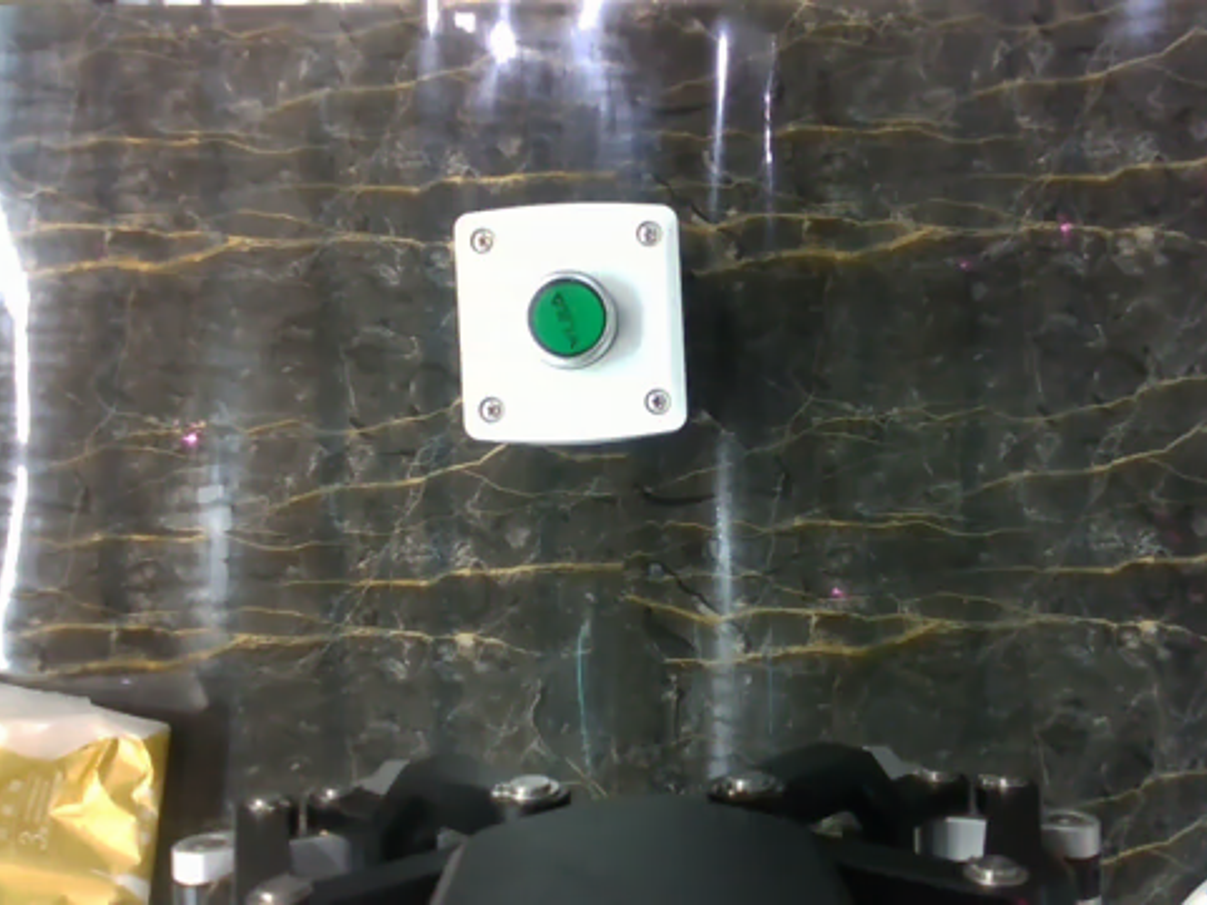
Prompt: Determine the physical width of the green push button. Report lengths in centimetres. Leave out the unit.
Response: 2.3

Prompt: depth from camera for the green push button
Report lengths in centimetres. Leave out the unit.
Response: 33.6

